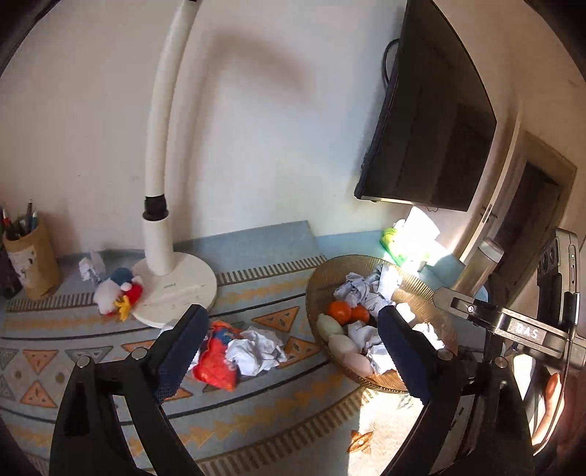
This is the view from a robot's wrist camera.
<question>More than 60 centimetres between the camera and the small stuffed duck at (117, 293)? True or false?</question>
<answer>false</answer>
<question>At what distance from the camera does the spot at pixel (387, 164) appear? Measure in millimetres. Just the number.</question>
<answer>403</answer>
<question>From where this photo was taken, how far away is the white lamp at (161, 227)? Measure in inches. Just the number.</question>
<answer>11.0</answer>
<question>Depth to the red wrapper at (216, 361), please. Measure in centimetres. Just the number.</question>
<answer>22.7</answer>
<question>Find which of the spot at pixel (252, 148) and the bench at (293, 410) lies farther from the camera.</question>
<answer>spot at pixel (252, 148)</answer>
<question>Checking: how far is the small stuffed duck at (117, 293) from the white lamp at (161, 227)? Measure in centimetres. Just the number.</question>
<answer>11.6</answer>
